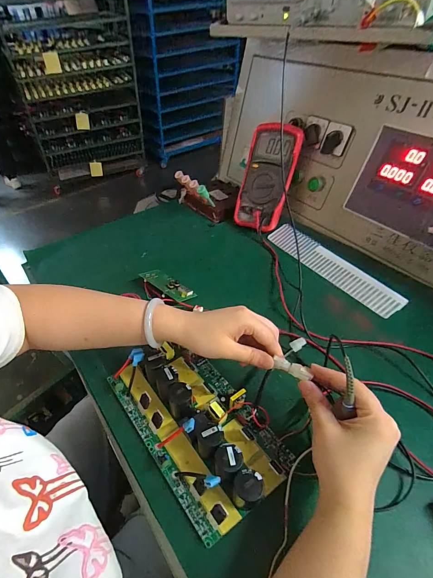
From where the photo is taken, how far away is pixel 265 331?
0.35m

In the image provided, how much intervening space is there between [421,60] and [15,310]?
2.107 ft

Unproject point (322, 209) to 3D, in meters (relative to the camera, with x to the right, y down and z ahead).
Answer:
(0.207, -0.153, 0.657)

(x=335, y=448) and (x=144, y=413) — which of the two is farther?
(x=144, y=413)

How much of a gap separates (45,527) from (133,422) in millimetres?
161

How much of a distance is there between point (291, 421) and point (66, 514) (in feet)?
0.92

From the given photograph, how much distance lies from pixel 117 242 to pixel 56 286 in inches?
12.68

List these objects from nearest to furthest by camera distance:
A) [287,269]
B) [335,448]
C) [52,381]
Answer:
[335,448] < [287,269] < [52,381]

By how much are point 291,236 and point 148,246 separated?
30.5cm

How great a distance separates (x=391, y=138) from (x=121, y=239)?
0.52 meters

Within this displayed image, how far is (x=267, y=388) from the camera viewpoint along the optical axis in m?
0.41

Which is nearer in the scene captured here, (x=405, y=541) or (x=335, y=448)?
(x=335, y=448)

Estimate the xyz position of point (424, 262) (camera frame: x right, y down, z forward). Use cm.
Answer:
(33.1, -3.6, 53.7)

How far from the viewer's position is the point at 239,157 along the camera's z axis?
0.80 m

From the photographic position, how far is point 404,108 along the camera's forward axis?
0.52m

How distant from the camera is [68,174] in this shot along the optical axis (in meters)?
2.52

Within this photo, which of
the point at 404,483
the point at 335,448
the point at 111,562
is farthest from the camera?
the point at 404,483

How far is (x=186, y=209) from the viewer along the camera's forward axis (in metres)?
0.78

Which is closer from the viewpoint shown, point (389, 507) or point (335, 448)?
point (335, 448)

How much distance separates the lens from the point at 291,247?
65.8cm

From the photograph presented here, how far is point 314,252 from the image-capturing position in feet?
2.06

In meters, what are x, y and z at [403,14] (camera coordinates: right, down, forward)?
(0.230, -0.342, 0.453)

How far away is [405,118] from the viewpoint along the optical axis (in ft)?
1.73
